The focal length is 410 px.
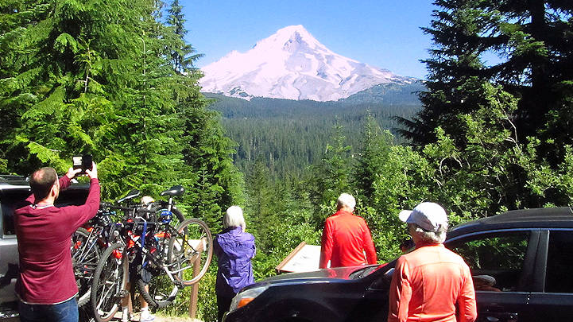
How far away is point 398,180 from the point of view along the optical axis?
46.1ft

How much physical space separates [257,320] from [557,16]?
19313 millimetres

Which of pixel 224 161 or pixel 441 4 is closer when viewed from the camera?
pixel 441 4

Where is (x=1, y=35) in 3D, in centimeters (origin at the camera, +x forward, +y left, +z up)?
(941, 670, 295)

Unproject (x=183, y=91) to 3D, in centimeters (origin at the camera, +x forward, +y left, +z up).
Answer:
(2535, 642, 432)

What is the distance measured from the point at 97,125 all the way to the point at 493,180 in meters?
12.4

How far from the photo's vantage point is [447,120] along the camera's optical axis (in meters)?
18.7

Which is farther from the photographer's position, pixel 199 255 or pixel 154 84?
pixel 154 84

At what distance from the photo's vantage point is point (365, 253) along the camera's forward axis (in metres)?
5.67

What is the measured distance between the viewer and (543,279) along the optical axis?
3323 millimetres

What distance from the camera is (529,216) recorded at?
3.71 meters

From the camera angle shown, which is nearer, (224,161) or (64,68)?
(64,68)

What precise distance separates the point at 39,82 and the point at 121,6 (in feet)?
8.96

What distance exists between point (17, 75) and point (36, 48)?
0.87 meters

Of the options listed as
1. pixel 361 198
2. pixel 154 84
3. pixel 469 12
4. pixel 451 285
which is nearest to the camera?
pixel 451 285

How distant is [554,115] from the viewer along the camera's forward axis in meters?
14.6

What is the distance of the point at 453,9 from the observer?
20388 mm

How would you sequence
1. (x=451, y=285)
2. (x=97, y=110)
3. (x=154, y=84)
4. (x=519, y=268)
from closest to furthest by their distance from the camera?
(x=451, y=285)
(x=519, y=268)
(x=97, y=110)
(x=154, y=84)

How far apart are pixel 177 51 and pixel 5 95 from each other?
55.3 feet

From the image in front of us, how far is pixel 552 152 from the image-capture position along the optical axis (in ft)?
48.6

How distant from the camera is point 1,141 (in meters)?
9.23

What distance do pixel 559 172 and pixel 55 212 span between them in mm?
13341

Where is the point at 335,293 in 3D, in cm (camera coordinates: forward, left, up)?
(376, -45, -121)
